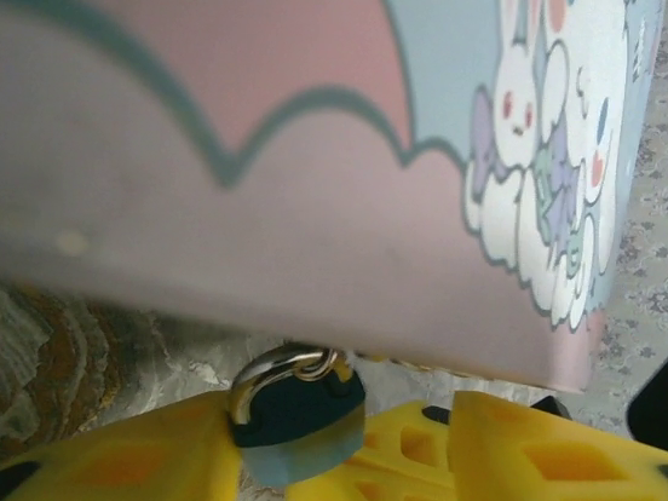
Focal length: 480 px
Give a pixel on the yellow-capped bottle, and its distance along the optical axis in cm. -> Can't see any yellow-capped bottle.
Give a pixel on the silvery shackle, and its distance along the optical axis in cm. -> (x=270, y=374), 8.7 centimetres
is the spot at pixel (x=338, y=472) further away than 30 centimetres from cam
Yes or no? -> No.
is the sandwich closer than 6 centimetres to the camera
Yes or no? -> Not in the image.
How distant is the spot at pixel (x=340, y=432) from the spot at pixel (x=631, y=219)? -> About 58.6 centimetres.
